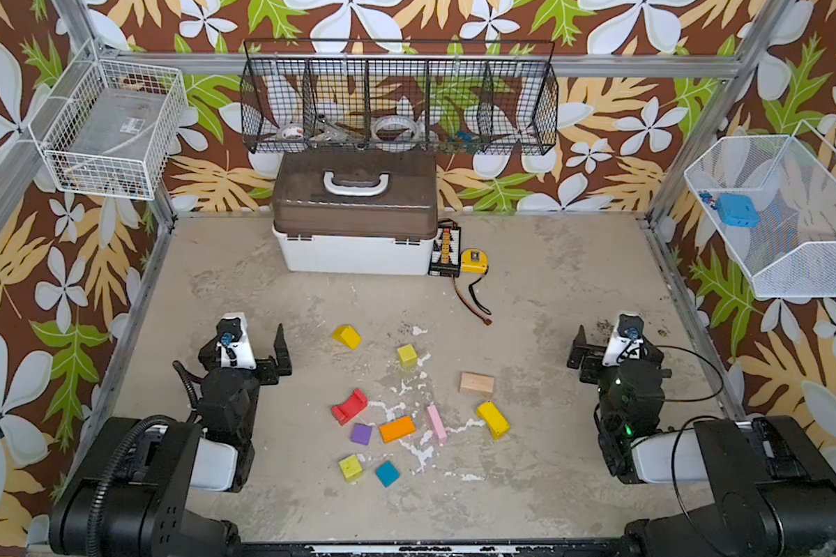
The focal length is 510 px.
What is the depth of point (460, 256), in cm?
112.6
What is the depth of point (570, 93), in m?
1.02
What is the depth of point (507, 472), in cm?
85.7
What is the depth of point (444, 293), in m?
1.09
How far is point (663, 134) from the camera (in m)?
1.09
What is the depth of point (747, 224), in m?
0.86
